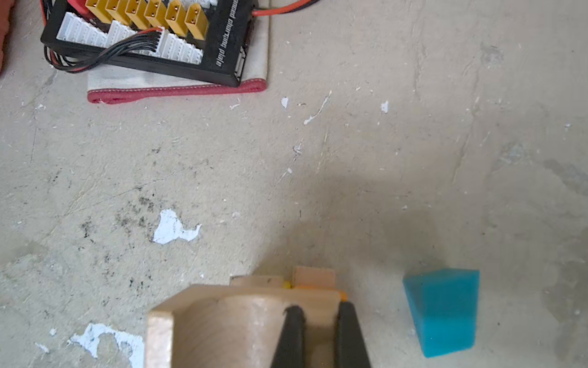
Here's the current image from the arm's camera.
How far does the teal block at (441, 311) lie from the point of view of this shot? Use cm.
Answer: 15.7 cm
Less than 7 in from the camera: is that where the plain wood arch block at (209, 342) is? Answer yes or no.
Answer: Yes
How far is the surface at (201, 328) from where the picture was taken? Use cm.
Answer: 10.9 cm
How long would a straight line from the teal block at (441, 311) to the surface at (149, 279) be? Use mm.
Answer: 174 mm
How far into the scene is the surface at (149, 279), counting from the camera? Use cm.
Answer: 20.6 cm
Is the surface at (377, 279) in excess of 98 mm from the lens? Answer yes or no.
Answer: Yes
